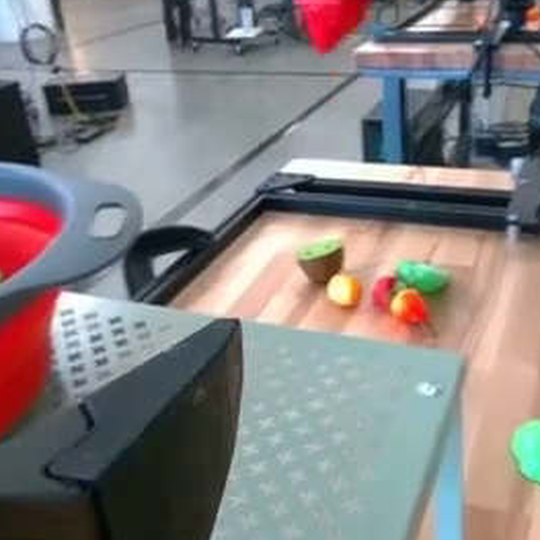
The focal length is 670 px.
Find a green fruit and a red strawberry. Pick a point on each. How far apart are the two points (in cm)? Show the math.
Green fruit: at (426, 276), depth ≈ 63.0 cm
Red strawberry: at (329, 5), depth ≈ 29.3 cm
Difference in the image plane ≈ 15.8 cm
Depth difference = 63.0 - 29.3 = 33.7 cm
Straight-line distance = √(difference in the image plane² + depth difference²) = √(15.8² + 33.7²) = 37.2 cm
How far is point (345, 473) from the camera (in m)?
0.246
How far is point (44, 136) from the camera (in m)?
4.143
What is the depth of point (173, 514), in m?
0.077
